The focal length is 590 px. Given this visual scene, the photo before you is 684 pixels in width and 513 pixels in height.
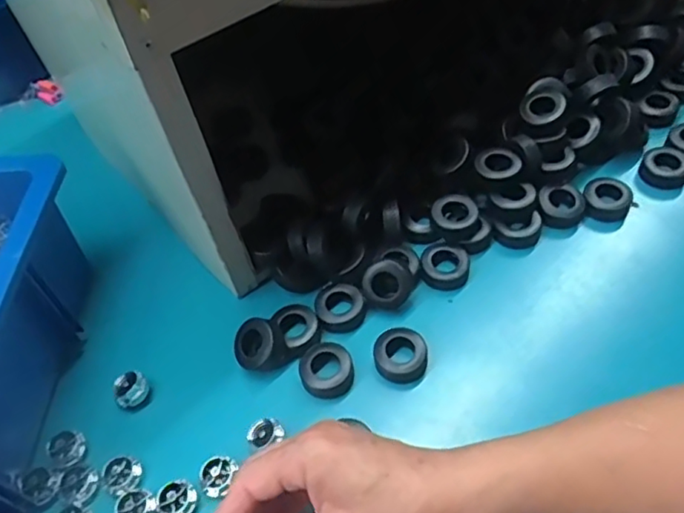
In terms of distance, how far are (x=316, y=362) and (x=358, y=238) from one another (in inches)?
4.17

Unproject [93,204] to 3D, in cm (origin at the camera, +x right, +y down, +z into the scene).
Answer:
(-25.1, -5.3, 59.6)

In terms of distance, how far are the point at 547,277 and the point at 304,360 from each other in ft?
0.676

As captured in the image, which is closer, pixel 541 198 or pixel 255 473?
pixel 255 473

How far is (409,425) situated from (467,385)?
0.050 metres

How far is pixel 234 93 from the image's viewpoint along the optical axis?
23.33 inches

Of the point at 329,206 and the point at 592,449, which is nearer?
the point at 592,449

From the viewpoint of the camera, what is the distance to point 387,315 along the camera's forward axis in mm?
458

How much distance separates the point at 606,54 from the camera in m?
0.573

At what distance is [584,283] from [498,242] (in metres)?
0.074

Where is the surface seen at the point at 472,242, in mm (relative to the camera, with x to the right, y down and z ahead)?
(105, -11, 477)

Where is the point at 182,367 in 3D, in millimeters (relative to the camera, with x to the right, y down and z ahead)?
(-122, 85, 453)

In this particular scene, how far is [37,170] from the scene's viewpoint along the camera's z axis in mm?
446

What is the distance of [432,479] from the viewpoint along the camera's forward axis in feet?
0.964

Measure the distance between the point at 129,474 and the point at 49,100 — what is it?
49.5 centimetres

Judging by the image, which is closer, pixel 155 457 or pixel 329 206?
pixel 155 457

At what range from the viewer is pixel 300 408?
422 millimetres

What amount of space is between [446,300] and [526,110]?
191mm

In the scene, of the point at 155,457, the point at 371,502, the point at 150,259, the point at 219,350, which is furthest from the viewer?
the point at 150,259

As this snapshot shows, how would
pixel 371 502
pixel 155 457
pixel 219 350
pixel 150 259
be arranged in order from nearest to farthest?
pixel 371 502, pixel 155 457, pixel 219 350, pixel 150 259

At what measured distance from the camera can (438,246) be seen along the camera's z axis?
478mm

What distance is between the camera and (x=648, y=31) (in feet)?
1.948

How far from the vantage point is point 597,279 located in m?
0.463
